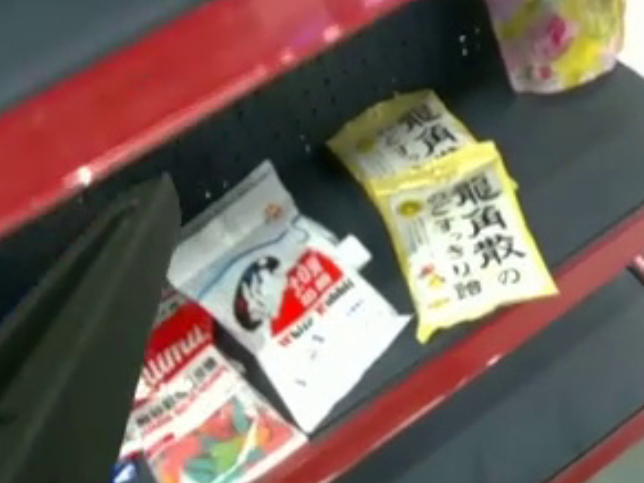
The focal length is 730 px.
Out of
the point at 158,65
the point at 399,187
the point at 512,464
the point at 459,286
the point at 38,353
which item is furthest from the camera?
the point at 512,464

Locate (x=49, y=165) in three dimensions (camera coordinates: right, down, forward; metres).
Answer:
(-0.116, -0.033, 0.332)

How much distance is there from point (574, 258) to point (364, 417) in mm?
251

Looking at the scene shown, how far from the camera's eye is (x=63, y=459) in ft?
0.294

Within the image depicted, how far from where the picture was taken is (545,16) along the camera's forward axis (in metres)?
0.747

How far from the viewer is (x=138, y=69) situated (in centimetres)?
32.9

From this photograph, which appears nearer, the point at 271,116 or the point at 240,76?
the point at 240,76

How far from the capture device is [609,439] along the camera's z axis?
0.970m

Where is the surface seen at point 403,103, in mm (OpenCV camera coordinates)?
(94, -157, 830)

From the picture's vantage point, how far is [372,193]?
76.9cm

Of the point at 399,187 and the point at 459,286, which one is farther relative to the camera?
the point at 399,187

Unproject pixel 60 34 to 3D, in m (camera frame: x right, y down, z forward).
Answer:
(-0.116, -0.093, 0.343)

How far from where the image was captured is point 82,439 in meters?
0.095

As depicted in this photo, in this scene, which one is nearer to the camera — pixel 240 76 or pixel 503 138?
pixel 240 76

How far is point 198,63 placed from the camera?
1.103 ft

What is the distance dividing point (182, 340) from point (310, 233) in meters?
0.155

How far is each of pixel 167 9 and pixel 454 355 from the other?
1.439 feet

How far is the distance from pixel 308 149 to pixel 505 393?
1.521 ft

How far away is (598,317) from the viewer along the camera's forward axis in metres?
1.047

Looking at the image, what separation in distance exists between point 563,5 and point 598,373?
0.528 metres

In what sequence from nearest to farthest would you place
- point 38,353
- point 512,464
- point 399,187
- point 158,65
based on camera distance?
point 38,353 → point 158,65 → point 399,187 → point 512,464

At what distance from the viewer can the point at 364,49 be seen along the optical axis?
78.6cm

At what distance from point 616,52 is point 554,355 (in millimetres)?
454
